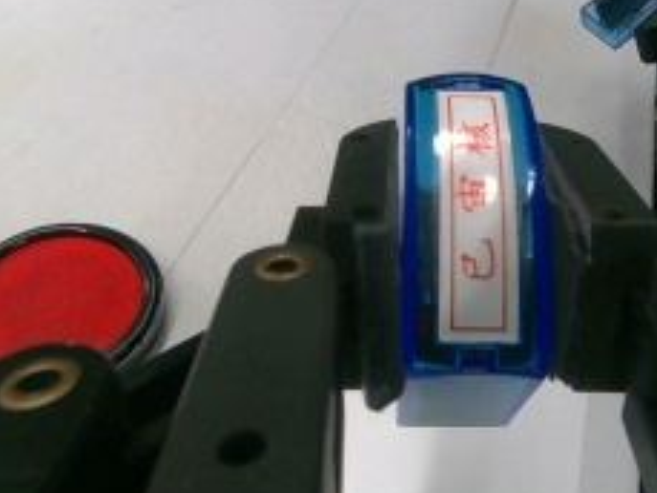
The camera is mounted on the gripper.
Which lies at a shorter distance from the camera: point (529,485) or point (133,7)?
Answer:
Point (529,485).
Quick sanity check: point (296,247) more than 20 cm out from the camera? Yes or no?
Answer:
No.
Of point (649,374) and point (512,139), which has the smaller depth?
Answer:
Point (649,374).
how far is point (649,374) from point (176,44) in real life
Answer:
Approx. 32.1 cm.
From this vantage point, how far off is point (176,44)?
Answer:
Approx. 34.6 cm.
